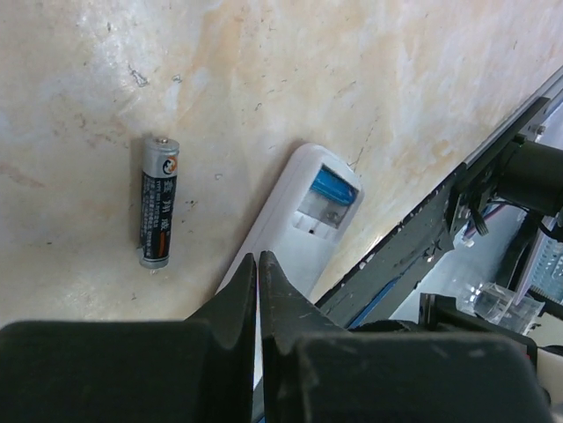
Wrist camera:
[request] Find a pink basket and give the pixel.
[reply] I can't spot any pink basket.
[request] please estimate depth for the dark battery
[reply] The dark battery has a depth from the camera of 11.2 centimetres.
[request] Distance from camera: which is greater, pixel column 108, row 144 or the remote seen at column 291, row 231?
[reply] Comparing pixel column 108, row 144 with the remote seen at column 291, row 231, the object at greater depth is the remote seen at column 291, row 231.
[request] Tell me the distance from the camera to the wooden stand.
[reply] I can't find the wooden stand in this picture.
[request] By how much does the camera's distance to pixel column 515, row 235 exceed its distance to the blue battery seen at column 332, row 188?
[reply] Pixel column 515, row 235 is more remote from the camera than the blue battery seen at column 332, row 188 by 57.4 centimetres.
